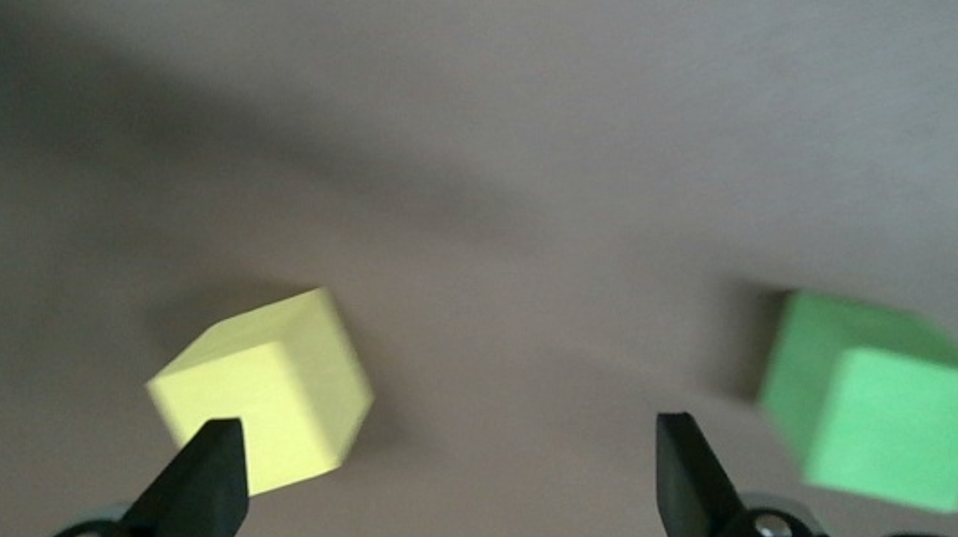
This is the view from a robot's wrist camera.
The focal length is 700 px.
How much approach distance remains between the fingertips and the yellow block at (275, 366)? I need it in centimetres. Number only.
10.7
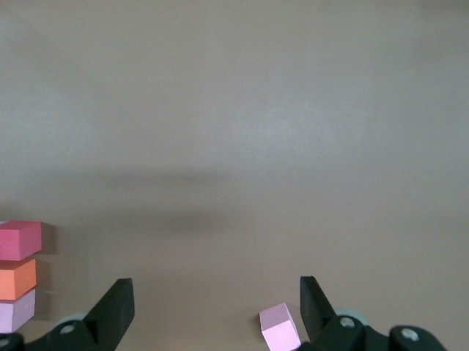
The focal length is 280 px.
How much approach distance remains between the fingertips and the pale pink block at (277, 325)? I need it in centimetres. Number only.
34.6
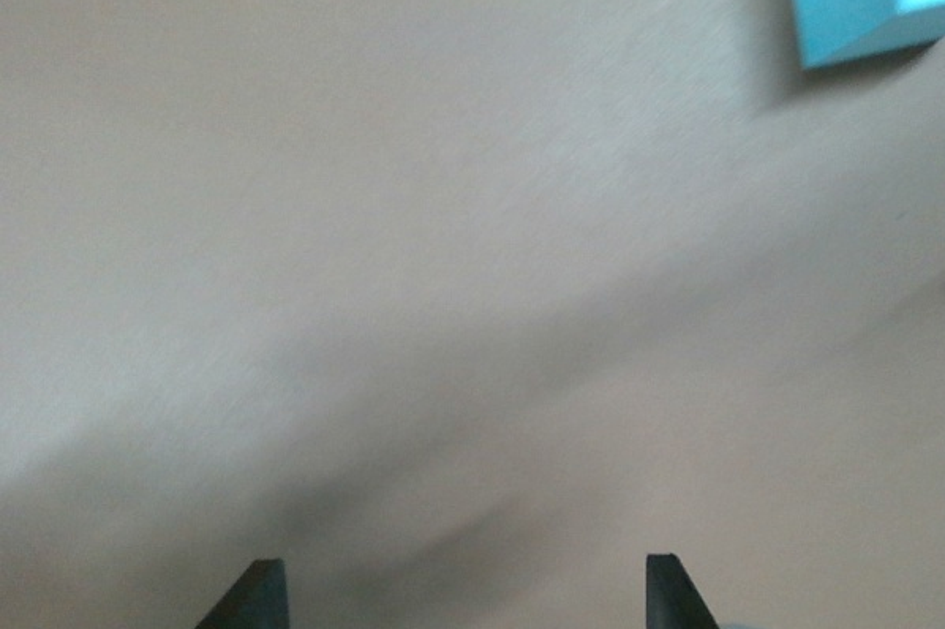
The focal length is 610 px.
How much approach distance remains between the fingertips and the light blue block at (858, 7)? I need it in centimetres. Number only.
7.2
